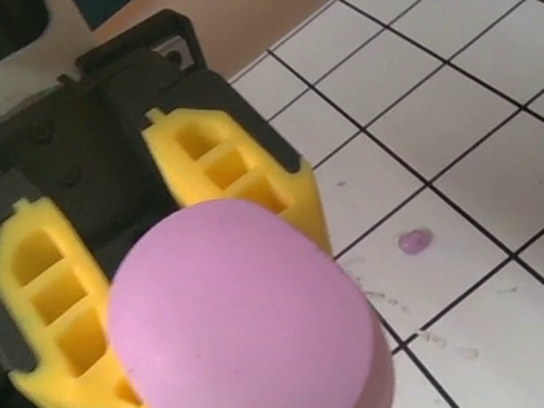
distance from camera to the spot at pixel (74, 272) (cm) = 13
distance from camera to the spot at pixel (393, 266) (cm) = 46
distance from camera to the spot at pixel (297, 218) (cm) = 14
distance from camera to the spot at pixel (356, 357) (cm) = 9
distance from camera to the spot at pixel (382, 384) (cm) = 10
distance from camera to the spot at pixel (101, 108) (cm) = 17
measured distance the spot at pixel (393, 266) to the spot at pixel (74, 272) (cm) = 36
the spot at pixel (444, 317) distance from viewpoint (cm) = 42
